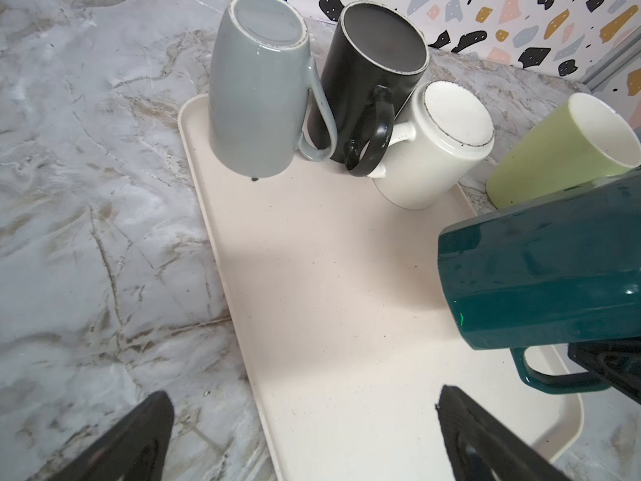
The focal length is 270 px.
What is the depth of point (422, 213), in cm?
28.4
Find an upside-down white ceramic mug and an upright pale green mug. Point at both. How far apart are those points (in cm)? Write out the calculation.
Upside-down white ceramic mug: pixel (435, 141), depth ≈ 21.2 cm
Upright pale green mug: pixel (565, 149), depth ≈ 24.3 cm
Difference across the image ≈ 13.3 cm
Depth difference = 24.3 − 21.2 = 3.1 cm
Total distance = √(difference across the image² + depth difference²) = √(13.3² + 3.1²) = 13.7 cm
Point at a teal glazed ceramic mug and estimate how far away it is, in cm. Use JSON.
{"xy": [569, 267], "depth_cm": 13.0}
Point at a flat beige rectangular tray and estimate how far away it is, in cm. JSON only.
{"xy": [323, 291], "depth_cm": 22.3}
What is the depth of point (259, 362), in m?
0.191
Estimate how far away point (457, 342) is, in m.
0.238
